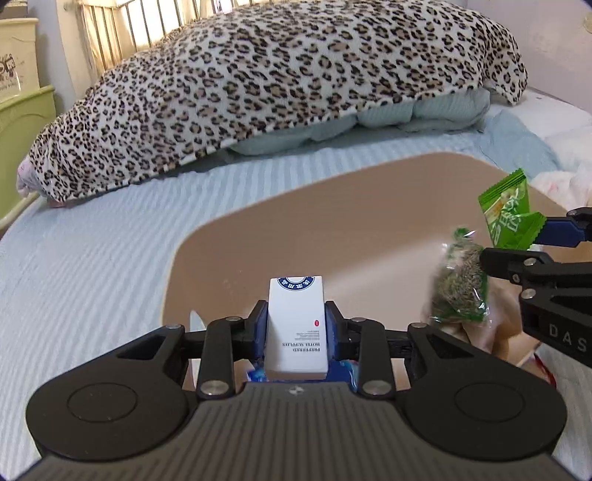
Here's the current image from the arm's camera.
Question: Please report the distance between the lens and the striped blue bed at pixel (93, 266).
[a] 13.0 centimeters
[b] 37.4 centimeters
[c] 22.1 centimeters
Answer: b

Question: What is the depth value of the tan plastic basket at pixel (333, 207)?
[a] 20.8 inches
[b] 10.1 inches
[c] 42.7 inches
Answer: b

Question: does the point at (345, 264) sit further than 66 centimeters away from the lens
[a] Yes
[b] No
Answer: b

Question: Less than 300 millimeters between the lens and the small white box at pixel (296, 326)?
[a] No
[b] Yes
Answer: b

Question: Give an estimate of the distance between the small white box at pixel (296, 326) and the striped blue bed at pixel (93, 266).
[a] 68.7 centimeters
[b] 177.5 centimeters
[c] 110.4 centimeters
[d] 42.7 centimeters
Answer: d

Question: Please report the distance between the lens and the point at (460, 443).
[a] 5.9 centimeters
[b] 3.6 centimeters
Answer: b

